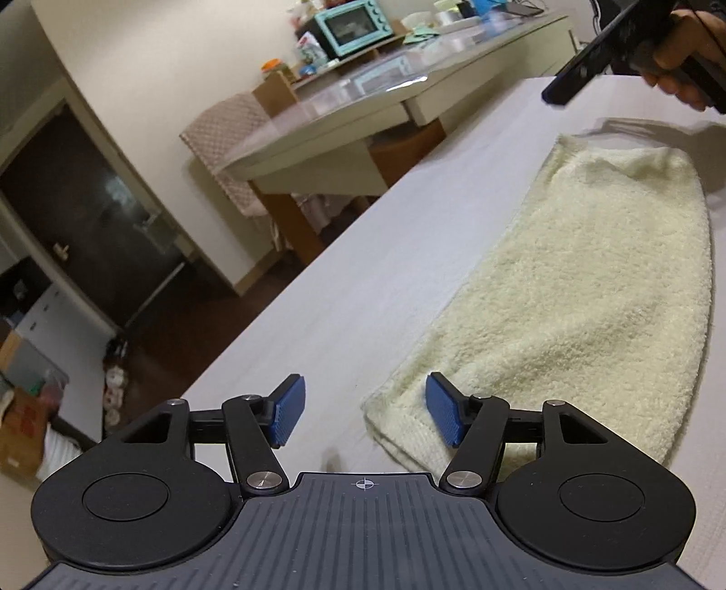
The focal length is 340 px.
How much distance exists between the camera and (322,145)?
43.9 cm

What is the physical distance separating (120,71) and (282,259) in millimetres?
1433

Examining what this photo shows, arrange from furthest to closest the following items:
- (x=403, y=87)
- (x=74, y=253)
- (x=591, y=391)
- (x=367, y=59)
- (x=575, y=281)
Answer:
(x=74, y=253) > (x=367, y=59) > (x=403, y=87) > (x=575, y=281) > (x=591, y=391)

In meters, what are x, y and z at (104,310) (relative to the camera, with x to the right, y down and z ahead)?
(-2.394, 0.088, 2.460)

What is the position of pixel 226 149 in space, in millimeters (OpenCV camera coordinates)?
(-665, -729, 1427)

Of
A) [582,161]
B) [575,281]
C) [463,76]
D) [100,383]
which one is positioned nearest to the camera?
[575,281]

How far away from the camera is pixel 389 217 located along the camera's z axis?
0.322 meters

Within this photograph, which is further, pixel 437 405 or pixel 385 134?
pixel 385 134

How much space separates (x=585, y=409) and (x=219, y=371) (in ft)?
0.913

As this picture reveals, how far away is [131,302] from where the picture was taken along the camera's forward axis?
2.605m

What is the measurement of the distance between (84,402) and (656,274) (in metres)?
2.343

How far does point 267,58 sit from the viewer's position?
146.6cm

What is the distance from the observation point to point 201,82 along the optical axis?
1.331 m

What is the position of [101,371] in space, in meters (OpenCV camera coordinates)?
(-1.930, 0.521, 1.912)

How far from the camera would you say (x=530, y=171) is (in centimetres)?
26.5

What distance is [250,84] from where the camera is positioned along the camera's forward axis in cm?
147.7

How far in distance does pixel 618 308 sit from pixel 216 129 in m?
1.706

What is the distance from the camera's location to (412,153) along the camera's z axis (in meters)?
0.417

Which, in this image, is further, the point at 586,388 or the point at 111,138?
the point at 111,138

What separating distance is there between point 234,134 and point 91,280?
2.098m

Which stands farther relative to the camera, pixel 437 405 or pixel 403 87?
pixel 403 87

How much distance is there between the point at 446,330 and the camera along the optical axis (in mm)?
193

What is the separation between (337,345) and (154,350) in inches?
89.30
